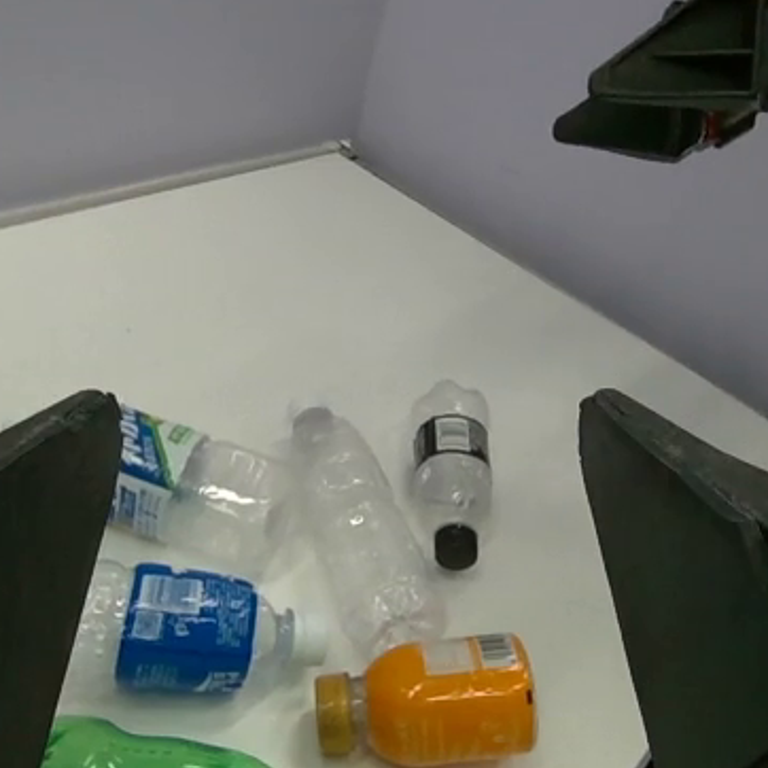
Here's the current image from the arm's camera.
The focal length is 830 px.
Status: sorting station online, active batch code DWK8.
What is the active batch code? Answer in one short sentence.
The active batch code is DWK8.
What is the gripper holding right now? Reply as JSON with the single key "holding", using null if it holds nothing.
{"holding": null}
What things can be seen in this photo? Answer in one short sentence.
Several plastic bottles lie on a white surface between dark gripper fingers, with pale walls behind and another dark gripper-like part at the upper right.
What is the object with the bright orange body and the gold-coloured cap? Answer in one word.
Bottle
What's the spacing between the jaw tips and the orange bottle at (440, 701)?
35.2 cm
